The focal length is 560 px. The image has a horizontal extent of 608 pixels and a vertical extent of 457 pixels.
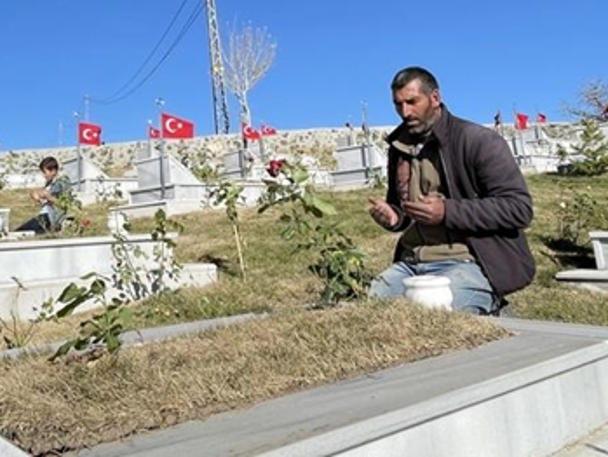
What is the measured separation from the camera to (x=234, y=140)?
1516 inches

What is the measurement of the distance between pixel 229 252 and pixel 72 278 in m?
3.01

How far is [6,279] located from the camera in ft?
18.5

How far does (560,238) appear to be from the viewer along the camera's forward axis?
907 cm

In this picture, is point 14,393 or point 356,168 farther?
point 356,168

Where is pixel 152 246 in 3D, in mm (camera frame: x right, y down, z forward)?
(-1915, 230, 6751)

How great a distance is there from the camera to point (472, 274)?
11.9 feet

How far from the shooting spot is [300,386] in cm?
215

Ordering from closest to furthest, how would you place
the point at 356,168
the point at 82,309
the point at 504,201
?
the point at 504,201 < the point at 82,309 < the point at 356,168

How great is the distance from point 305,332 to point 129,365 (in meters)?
0.85

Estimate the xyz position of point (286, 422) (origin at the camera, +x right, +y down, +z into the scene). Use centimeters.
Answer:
(-7, 55, 168)

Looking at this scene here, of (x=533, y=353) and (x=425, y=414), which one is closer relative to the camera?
(x=425, y=414)

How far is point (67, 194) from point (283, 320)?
6407 millimetres

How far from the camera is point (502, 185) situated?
3.52 meters

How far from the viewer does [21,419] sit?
1608 mm

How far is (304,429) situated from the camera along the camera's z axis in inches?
63.0

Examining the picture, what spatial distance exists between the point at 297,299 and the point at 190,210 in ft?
29.5

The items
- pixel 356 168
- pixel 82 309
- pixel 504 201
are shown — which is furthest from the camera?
pixel 356 168

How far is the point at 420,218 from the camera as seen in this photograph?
3524 millimetres

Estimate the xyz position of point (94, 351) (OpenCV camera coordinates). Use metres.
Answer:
(-0.90, 0.52, 2.29)

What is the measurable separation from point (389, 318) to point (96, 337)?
1354mm

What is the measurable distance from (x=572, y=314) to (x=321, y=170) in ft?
54.1

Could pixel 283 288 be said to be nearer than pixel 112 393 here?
No
